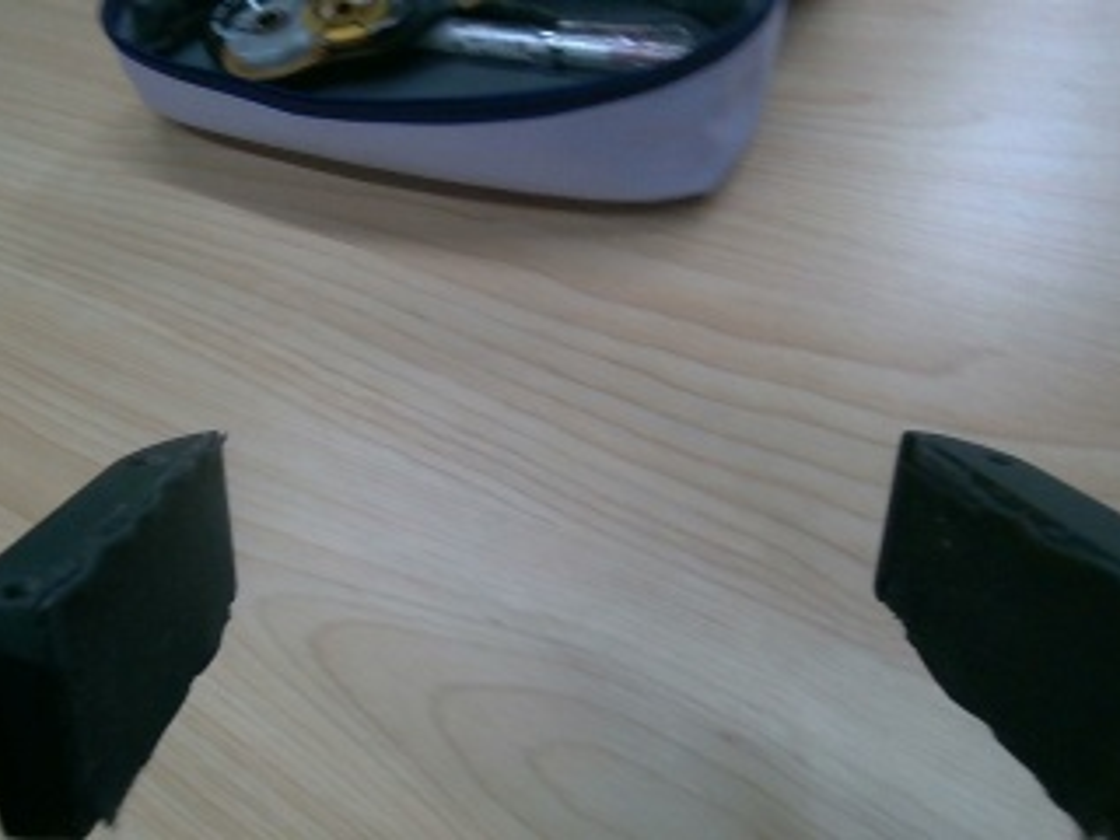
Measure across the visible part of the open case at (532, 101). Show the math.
Physical span: about 20.3 cm
Opposite edges: (145, 101), (761, 101)
Span in pixels = 761 - 145 = 616 px
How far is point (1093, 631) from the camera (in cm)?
6.5
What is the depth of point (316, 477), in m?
0.183
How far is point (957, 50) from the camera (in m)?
0.251
